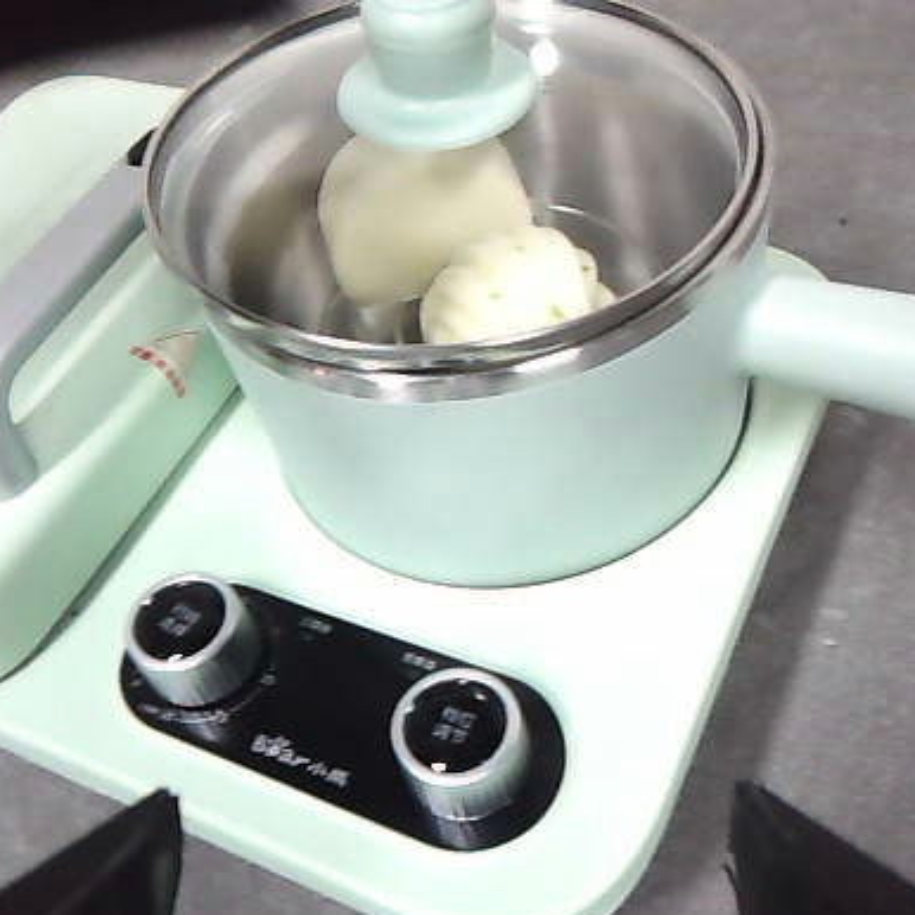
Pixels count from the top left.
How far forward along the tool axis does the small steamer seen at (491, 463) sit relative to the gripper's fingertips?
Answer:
15.2 cm
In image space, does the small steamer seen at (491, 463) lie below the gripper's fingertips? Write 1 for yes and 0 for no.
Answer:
0
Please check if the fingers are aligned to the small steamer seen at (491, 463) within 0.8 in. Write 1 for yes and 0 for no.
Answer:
1
